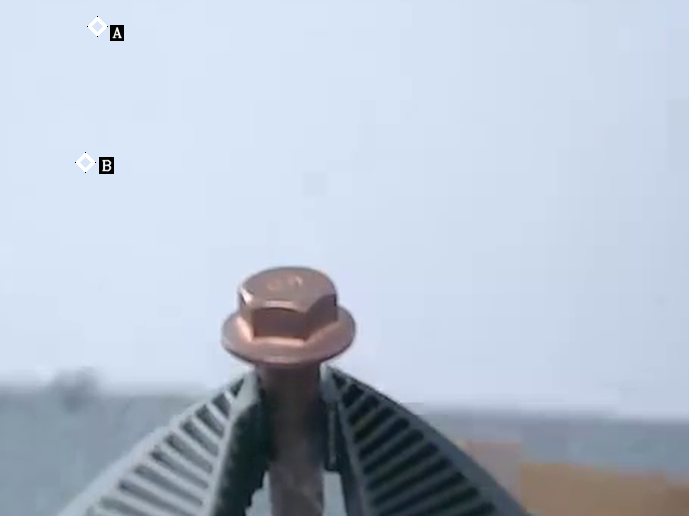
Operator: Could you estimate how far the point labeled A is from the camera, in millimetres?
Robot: 443 millimetres
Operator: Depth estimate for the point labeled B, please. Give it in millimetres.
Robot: 468 millimetres
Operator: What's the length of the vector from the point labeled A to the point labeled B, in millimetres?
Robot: 89 millimetres
